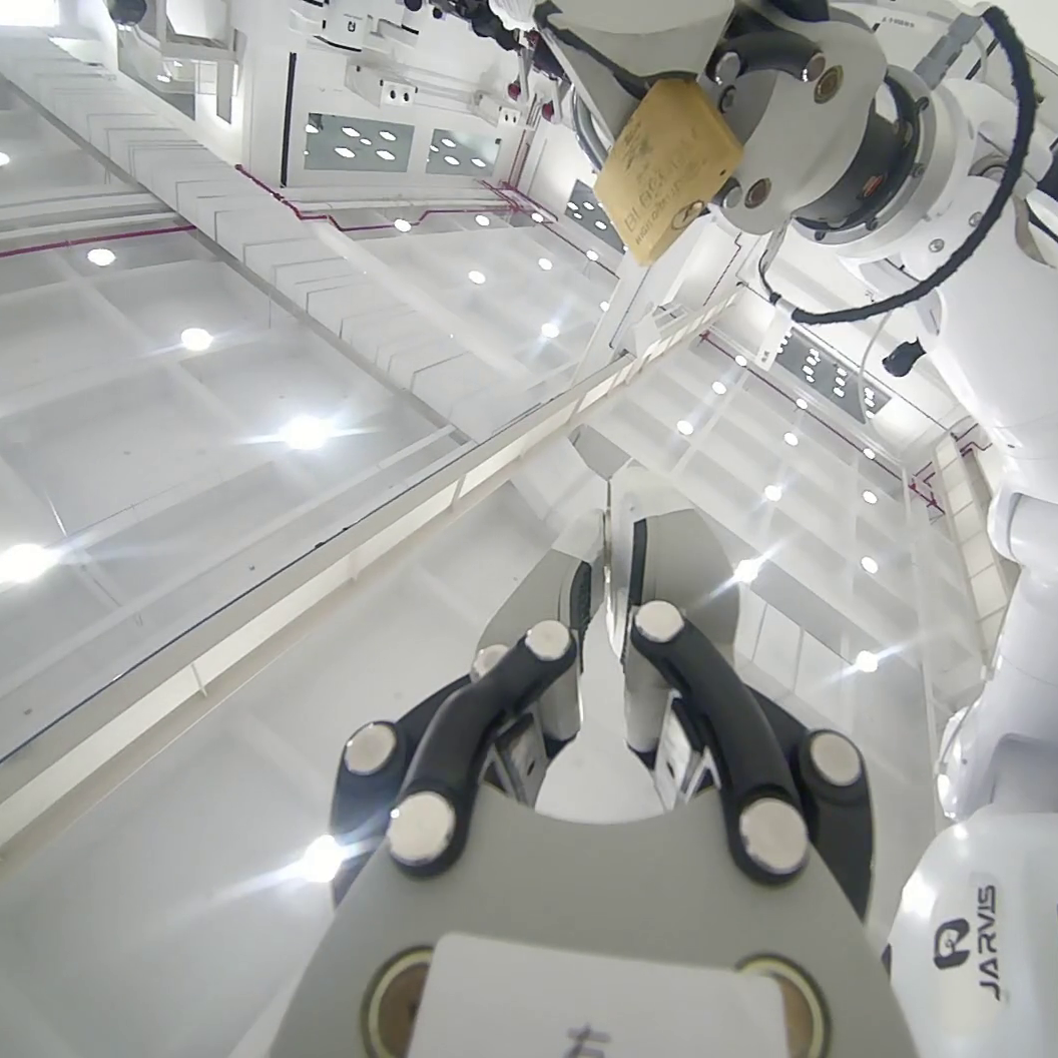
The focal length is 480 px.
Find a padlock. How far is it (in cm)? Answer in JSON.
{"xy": [665, 170], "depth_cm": 13.2}
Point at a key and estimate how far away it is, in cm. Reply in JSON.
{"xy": [608, 546], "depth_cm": 11.7}
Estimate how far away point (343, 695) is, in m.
2.163
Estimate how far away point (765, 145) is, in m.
0.150
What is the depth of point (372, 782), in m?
0.067
